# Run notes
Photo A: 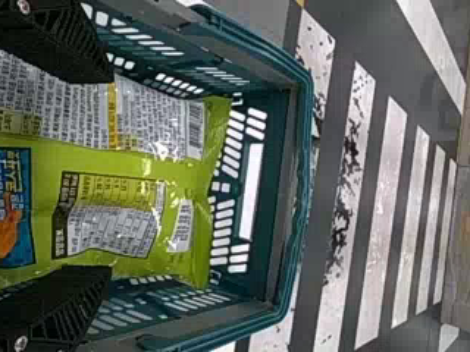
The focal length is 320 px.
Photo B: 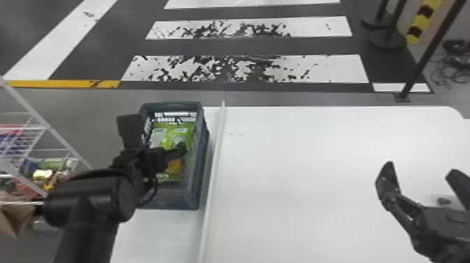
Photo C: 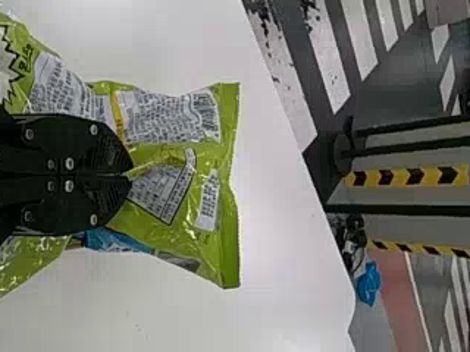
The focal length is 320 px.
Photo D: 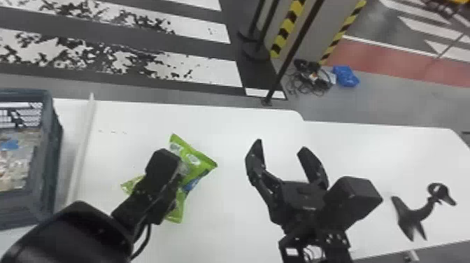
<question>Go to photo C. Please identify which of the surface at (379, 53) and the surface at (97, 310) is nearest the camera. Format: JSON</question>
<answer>{"answer": "surface at (97, 310)"}</answer>
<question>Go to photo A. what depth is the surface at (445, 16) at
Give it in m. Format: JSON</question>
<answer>{"answer_m": 4.0}</answer>
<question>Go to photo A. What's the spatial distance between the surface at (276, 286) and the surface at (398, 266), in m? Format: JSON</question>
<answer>{"answer_m": 3.7}</answer>
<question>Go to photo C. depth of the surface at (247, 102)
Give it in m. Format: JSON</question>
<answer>{"answer_m": 0.5}</answer>
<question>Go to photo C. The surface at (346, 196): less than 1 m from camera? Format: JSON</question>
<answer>{"answer": false}</answer>
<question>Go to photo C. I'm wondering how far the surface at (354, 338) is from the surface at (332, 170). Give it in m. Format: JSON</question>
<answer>{"answer_m": 1.4}</answer>
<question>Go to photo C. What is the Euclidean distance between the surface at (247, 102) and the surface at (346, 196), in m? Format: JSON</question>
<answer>{"answer_m": 2.2}</answer>
